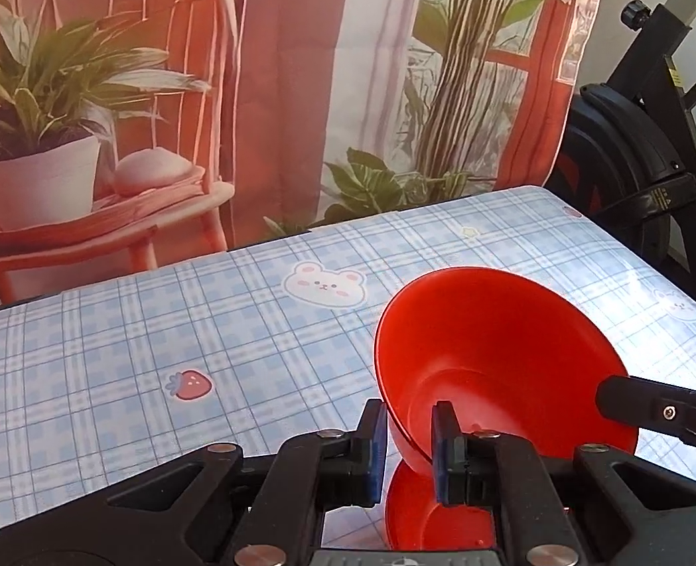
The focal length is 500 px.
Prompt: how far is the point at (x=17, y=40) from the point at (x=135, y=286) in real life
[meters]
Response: 0.252

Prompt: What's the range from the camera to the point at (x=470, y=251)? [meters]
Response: 0.449

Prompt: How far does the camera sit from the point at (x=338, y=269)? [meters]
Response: 0.414

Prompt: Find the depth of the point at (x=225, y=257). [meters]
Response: 0.417

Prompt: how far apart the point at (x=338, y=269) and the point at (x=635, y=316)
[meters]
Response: 0.274

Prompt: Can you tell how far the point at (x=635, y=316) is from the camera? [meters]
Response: 0.402

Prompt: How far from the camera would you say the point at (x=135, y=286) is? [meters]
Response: 0.380

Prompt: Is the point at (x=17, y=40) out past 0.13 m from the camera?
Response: yes

